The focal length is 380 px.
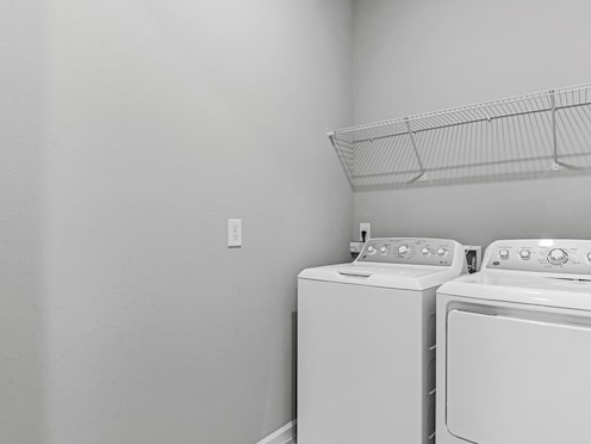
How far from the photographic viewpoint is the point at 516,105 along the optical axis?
187 cm

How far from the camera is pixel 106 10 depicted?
4.17 feet

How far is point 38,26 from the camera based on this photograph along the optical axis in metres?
1.12

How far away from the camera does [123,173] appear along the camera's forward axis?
4.28 ft

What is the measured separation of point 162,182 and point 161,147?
12cm

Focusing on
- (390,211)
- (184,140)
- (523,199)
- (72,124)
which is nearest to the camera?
(72,124)

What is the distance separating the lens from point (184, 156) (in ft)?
4.88

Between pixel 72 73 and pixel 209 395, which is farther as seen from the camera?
pixel 209 395

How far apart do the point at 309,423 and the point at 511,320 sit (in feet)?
3.49

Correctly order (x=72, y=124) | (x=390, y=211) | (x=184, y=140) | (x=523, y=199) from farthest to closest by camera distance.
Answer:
(x=390, y=211) → (x=523, y=199) → (x=184, y=140) → (x=72, y=124)

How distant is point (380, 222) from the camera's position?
2.33 meters

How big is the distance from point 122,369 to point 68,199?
0.57 meters

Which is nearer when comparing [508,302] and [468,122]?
[508,302]

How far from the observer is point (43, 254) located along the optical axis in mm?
1116

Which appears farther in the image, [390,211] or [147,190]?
[390,211]

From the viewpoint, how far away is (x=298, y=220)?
79.4 inches

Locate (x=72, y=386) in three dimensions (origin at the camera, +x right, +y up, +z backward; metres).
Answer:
(-0.67, -0.49, -1.17)

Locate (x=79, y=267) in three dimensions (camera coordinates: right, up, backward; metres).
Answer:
(-0.66, -0.14, -1.19)

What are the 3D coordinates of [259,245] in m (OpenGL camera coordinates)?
(-0.17, -0.11, -1.79)

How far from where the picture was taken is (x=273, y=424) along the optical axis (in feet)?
6.07

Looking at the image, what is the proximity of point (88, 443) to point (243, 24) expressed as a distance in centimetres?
170

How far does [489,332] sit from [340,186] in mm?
1302

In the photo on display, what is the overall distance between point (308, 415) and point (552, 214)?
1.49 metres
